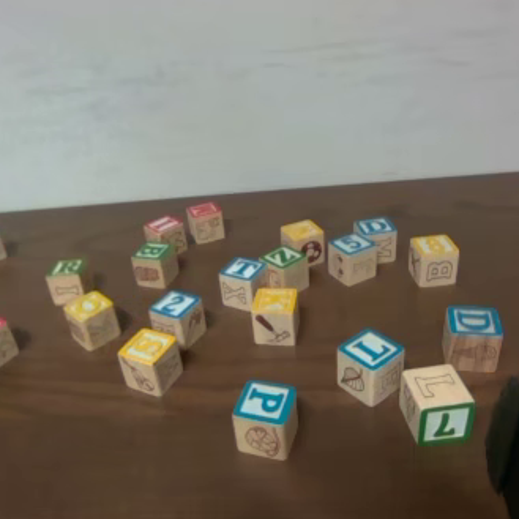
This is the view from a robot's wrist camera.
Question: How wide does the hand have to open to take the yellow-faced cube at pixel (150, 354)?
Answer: 4.7 cm

